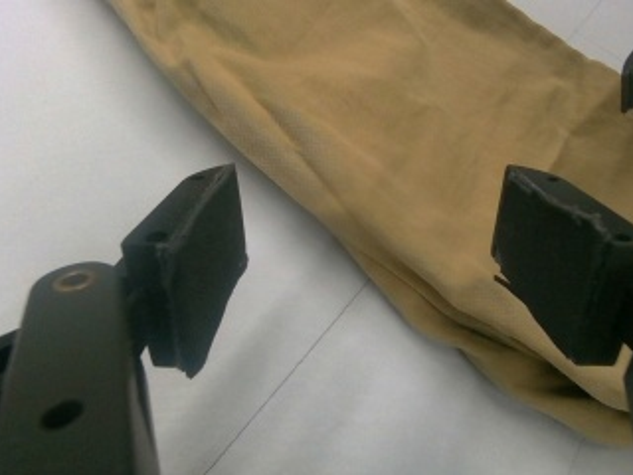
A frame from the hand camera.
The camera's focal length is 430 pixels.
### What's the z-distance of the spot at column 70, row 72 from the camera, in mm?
about 189 mm

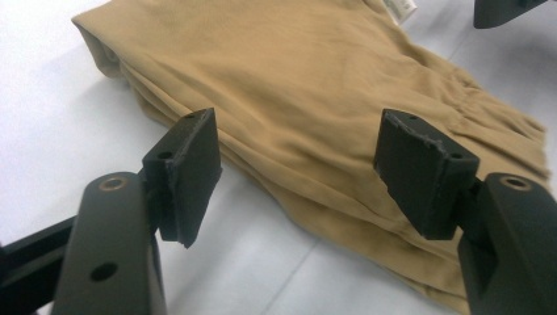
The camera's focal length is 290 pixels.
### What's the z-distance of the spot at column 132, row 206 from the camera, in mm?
about 66 mm

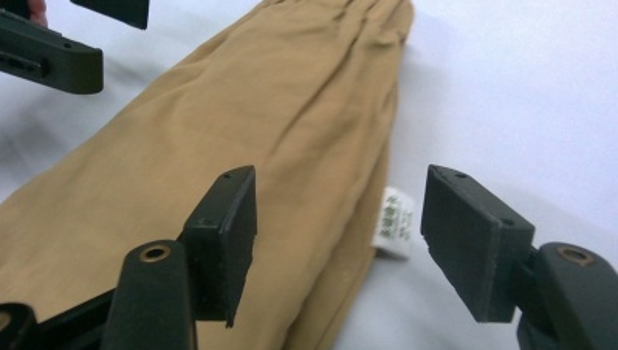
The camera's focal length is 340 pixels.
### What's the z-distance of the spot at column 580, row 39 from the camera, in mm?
about 168 mm

